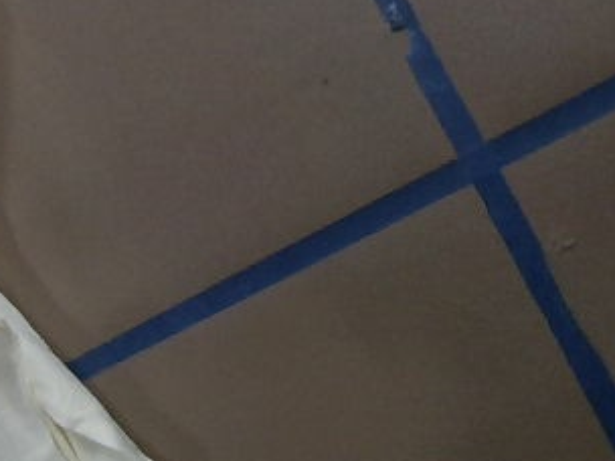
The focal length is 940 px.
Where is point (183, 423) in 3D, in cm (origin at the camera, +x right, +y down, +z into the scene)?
(-4.7, 7.2, 34.9)

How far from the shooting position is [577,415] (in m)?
0.310

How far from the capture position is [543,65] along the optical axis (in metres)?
0.318

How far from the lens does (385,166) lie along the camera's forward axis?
1.086 feet

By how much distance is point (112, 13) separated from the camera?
36.6cm

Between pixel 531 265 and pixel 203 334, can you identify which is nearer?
pixel 531 265

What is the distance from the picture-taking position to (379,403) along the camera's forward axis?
328 millimetres

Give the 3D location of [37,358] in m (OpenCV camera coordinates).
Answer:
(-0.104, 0.050, 0.354)

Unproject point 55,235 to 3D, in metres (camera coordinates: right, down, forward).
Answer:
(-0.101, 0.002, 0.369)

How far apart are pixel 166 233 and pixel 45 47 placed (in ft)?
0.313

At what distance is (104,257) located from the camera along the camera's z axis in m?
0.362

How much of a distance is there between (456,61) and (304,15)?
58mm

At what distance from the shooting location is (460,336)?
0.321 meters

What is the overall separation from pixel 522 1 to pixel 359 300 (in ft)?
0.377

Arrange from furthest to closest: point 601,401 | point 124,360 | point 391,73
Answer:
1. point 124,360
2. point 391,73
3. point 601,401

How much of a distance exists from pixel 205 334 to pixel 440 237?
0.093 meters

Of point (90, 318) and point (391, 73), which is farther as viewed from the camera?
point (90, 318)

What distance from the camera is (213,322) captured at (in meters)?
0.347

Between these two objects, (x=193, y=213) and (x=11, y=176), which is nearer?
(x=193, y=213)

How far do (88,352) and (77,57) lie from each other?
0.389 ft

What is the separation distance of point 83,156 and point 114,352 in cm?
7.9

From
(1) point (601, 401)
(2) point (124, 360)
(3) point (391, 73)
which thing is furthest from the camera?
(2) point (124, 360)

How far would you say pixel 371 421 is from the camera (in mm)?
328
